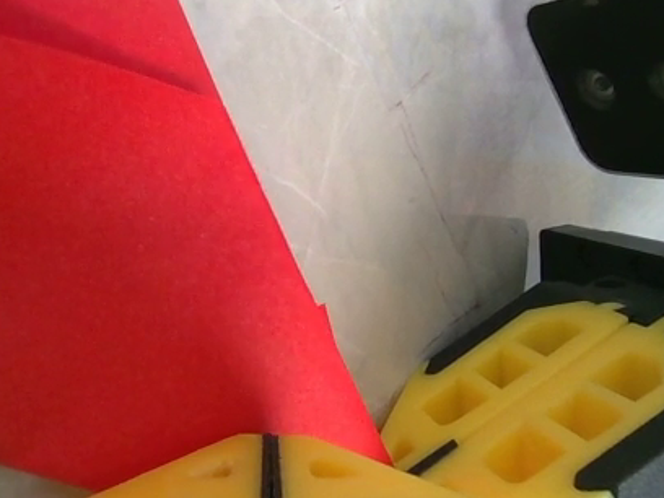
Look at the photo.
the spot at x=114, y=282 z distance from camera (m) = 0.074
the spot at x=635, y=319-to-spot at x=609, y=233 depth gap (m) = 0.036
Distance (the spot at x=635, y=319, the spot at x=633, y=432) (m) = 0.030
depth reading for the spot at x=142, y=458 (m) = 0.081
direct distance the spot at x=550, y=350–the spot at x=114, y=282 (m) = 0.094
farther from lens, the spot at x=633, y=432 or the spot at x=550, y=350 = spot at x=550, y=350
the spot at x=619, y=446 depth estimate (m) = 0.099
